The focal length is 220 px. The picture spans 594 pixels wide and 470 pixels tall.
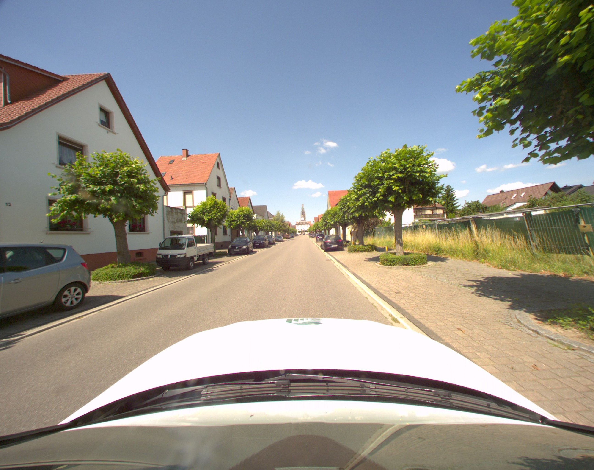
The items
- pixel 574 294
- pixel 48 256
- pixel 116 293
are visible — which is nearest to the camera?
pixel 574 294

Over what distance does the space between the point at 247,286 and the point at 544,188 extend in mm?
68886

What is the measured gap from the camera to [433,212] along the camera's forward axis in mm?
55119

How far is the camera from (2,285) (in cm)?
402

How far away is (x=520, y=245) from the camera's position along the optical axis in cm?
822

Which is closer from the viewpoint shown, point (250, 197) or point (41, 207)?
point (41, 207)

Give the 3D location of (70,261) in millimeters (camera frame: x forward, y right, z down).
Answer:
(5285, -5492, 641)

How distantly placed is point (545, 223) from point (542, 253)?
98 centimetres

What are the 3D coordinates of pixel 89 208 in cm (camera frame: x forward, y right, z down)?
(885, -845, -99)

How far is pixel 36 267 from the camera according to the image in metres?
4.60

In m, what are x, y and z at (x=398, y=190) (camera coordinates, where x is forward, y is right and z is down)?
(8.63, 3.76, -1.64)

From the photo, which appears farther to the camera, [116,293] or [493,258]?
[493,258]

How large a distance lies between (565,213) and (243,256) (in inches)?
1599

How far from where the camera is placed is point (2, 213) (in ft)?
25.8

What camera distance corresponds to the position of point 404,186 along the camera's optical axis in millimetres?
8904

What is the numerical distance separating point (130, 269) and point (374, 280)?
914 centimetres

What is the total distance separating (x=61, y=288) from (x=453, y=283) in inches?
377

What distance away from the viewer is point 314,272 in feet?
29.3

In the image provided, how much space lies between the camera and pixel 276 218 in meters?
62.6

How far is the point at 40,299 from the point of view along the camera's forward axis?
467cm

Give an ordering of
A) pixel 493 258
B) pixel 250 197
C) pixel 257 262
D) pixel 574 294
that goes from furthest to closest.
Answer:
1. pixel 250 197
2. pixel 257 262
3. pixel 493 258
4. pixel 574 294

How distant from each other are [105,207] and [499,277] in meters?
12.7

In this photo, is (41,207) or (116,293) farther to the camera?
(41,207)
